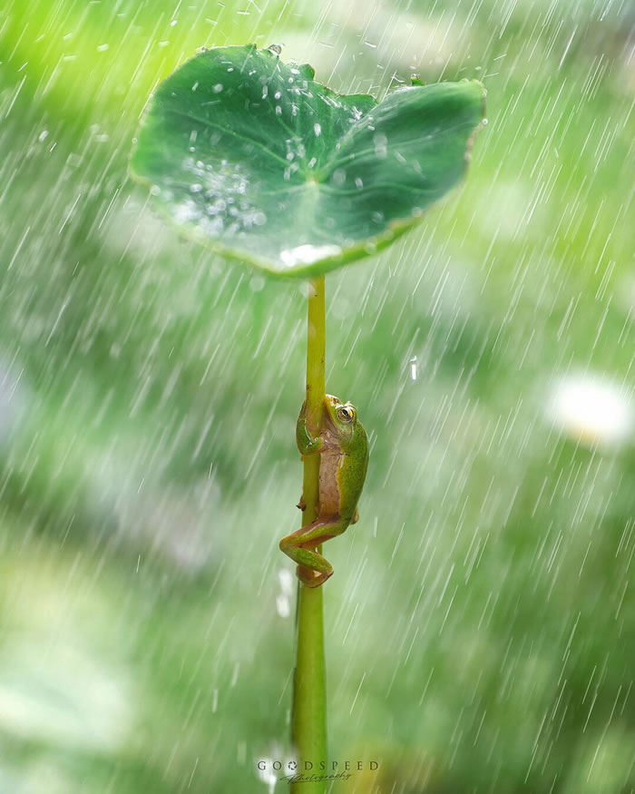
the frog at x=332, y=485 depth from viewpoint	210 millimeters
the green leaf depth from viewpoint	202 millimeters
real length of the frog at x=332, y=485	33 millimeters
